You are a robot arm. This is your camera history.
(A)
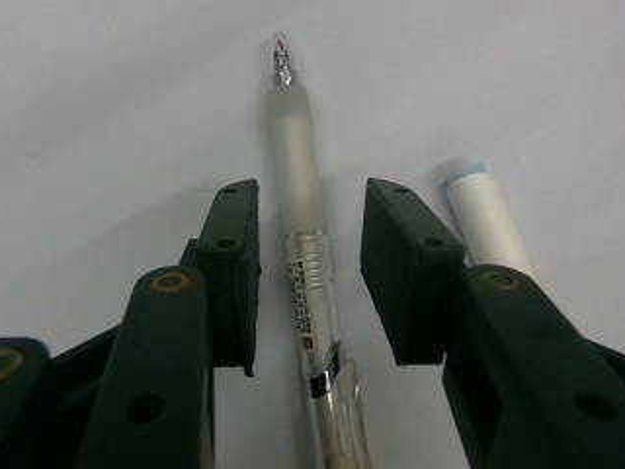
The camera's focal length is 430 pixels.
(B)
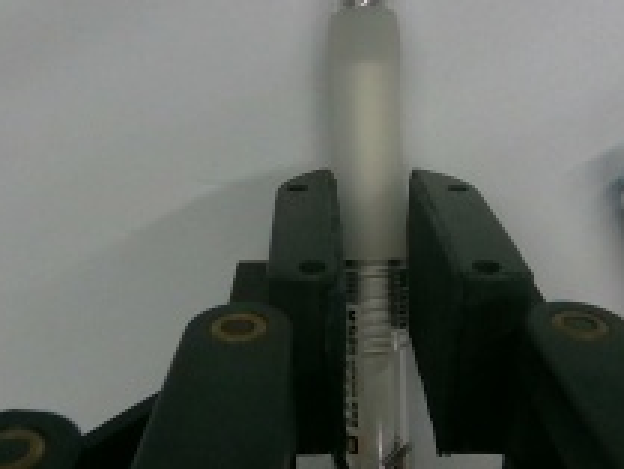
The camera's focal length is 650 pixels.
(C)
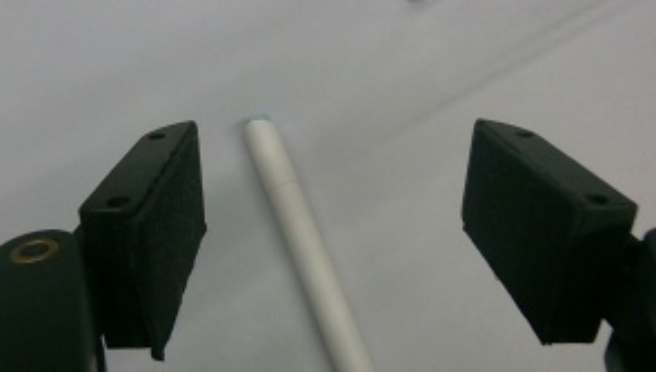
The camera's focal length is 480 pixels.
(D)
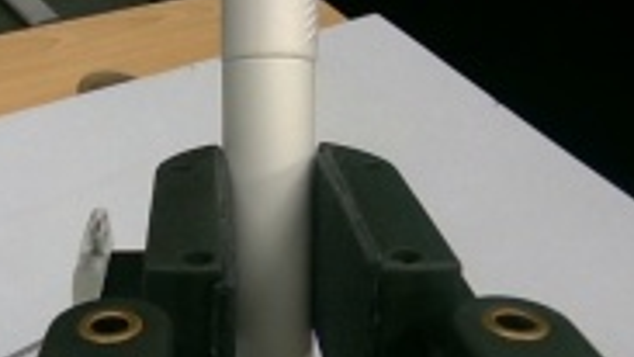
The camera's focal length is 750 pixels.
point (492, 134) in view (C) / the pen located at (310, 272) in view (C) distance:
3.9 in
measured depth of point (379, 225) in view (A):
3.7 in
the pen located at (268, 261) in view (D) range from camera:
3.8 in
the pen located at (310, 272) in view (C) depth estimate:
7.1 in
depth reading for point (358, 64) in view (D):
22.5 in
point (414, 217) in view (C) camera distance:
7.6 in
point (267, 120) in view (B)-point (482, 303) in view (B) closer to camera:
point (482, 303) in view (B)
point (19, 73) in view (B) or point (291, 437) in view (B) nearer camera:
point (291, 437) in view (B)
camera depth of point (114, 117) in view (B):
4.5 in
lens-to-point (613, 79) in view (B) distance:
4.3 in
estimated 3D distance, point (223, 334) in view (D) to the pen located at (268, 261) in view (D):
0.9 in
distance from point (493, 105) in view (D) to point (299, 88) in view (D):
20.0 in
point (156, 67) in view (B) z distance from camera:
4.5 in
